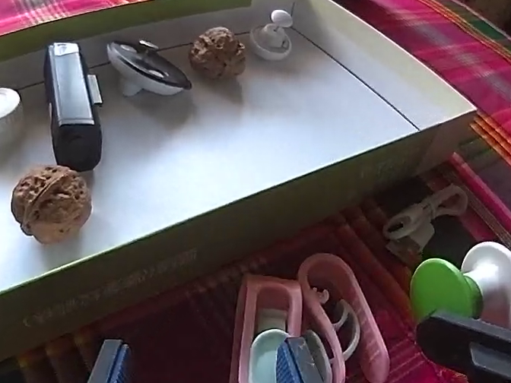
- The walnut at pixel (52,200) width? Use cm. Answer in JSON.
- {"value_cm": 2.8}
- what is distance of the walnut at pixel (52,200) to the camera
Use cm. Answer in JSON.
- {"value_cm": 15.3}
